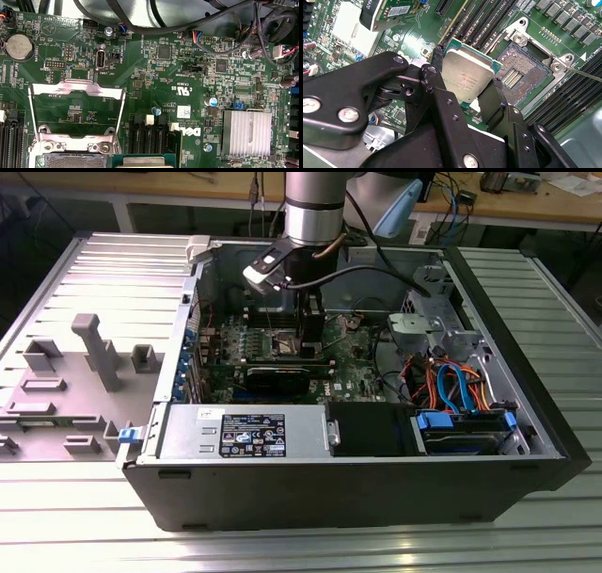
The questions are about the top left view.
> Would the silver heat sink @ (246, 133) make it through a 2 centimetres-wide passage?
no
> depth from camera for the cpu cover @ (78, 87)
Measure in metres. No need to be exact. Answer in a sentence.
The z-distance from the camera to the cpu cover @ (78, 87) is 0.18 metres.
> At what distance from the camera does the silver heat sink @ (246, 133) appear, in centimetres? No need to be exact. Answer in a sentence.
In camera coordinates, the silver heat sink @ (246, 133) has a depth of 20 centimetres.
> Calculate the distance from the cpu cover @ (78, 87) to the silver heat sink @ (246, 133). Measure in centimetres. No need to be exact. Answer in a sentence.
A string stretched from the cpu cover @ (78, 87) to the silver heat sink @ (246, 133) would measure 16 centimetres.
